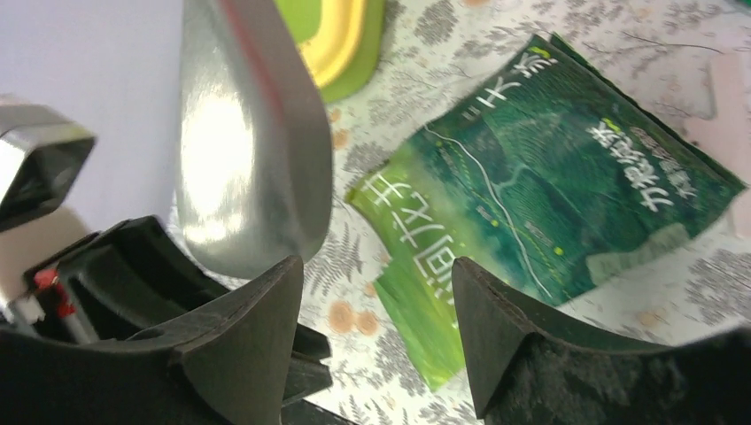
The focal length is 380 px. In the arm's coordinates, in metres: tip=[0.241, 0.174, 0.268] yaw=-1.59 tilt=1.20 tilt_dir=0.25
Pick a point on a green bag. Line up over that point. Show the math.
Green bag: pixel (545, 185)
Going straight down, the gripper lands at: (537, 289)
Error right in the image ≈ 0.031 m
Error up in the image ≈ 0.075 m
Image right, in the arm's axes = (cos(yaw), sin(yaw)) = (cos(-1.59), sin(-1.59)) = (-0.019, -1.000)
Image up, in the arm's axes = (-sin(yaw), cos(yaw)) = (1.000, -0.019)
Move = error right · image right + error up · image up = 0.031 · (-0.019, -1.000) + 0.075 · (1.000, -0.019) = (0.074, -0.032) m
Target = tip + move = (0.241, 0.174) + (0.074, -0.032) = (0.315, 0.142) m
Length of the move = √(0.074² + (-0.032)²) = 0.081 m
Lined up already (within 0.02 m)? 0.081 ≥ 0.02, so no
